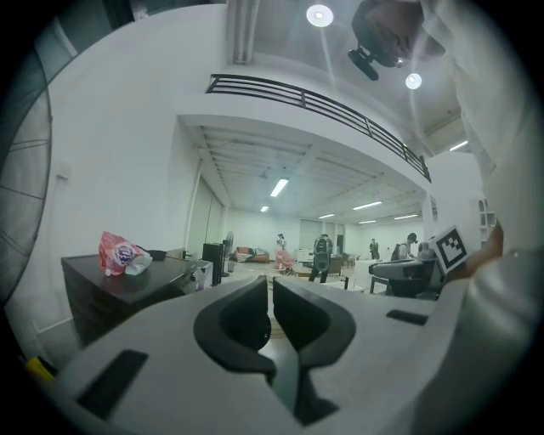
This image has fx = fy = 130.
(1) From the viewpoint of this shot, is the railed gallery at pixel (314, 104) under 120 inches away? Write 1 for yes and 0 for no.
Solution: 1
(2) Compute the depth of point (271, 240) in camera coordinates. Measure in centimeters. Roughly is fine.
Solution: Point (271, 240) sits about 622 centimeters away.
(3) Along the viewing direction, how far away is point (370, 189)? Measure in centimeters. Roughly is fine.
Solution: Somewhere near 322 centimeters.
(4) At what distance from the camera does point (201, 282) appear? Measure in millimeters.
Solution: About 1582 millimeters.
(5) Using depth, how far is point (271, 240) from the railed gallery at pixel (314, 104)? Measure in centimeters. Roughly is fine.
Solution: Roughly 559 centimeters.
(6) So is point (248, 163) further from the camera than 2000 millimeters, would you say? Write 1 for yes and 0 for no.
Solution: 1
